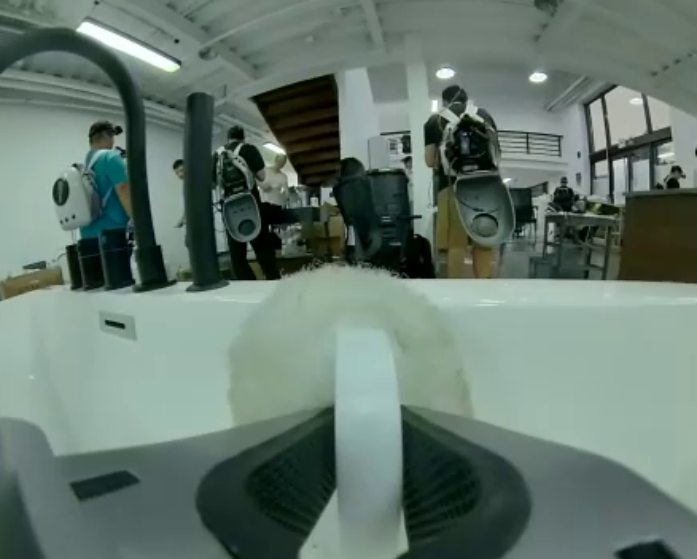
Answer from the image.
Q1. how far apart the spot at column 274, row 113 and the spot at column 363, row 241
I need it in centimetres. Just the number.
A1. 300

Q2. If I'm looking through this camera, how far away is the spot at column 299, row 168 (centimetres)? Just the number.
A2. 427

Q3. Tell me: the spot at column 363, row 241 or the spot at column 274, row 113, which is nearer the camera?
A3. spot at column 363, row 241

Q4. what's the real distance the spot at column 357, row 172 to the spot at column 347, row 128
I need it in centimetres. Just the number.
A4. 159

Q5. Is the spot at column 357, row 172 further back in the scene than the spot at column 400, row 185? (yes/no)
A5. no

